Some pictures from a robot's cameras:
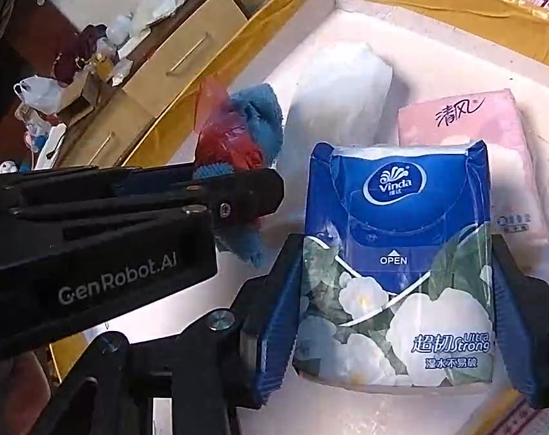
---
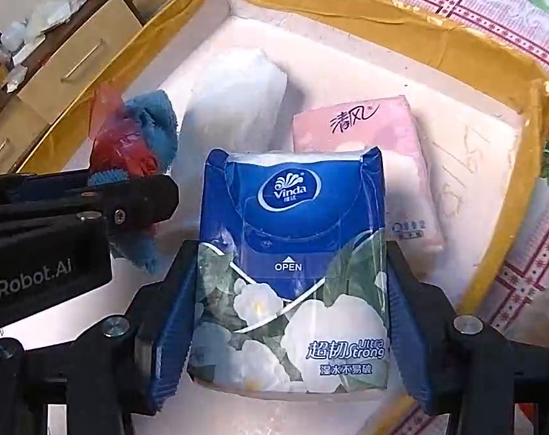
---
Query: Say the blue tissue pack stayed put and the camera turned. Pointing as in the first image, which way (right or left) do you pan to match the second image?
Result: right
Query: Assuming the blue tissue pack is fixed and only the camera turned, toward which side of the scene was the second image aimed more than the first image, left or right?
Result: right
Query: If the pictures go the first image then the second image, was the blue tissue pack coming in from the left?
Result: no
